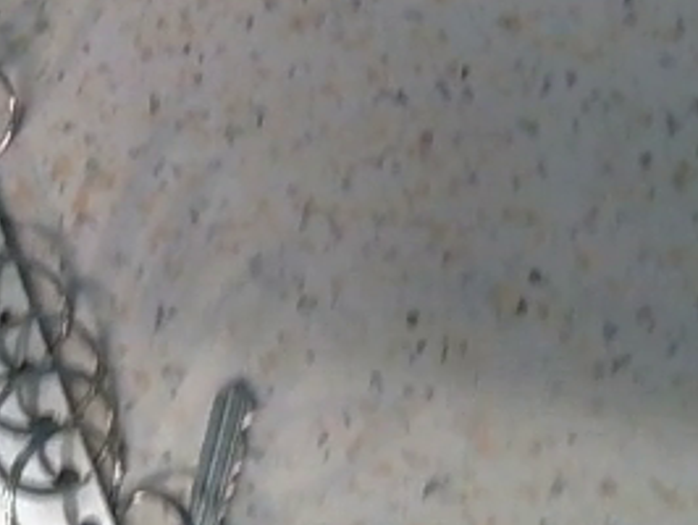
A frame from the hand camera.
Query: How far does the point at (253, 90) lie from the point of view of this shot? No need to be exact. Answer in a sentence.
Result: I'd estimate 18 cm.
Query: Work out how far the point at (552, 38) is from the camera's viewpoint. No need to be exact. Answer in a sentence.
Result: It's roughly 17 cm from the lens.
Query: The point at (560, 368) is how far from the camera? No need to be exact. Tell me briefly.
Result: Around 17 cm.
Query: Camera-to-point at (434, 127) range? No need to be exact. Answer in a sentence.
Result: It's about 18 cm away.
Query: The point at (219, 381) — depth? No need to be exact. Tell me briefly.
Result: Roughly 18 cm.
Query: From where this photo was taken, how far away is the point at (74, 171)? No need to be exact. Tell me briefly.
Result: Maybe 18 cm.
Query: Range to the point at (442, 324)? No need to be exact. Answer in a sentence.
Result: The point at (442, 324) sits about 18 cm away.
